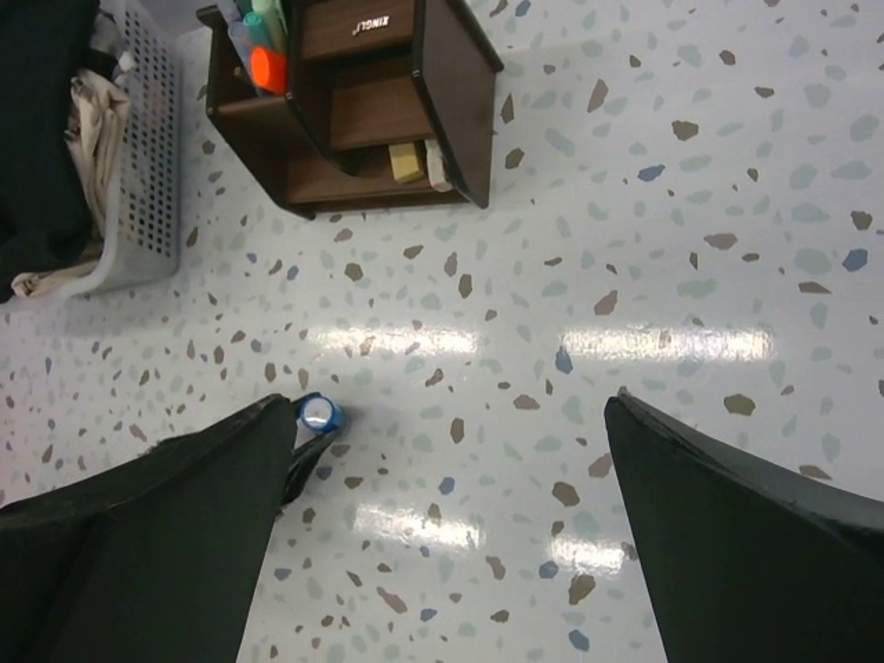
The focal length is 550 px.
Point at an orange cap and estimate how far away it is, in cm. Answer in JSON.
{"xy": [268, 65], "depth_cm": 36.8}
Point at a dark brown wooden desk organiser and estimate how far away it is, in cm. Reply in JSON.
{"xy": [299, 159], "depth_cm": 48.2}
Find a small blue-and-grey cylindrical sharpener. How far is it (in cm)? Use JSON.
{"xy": [321, 415], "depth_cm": 42.6}
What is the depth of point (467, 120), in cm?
40.8
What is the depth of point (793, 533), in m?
0.068
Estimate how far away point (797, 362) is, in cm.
35.5
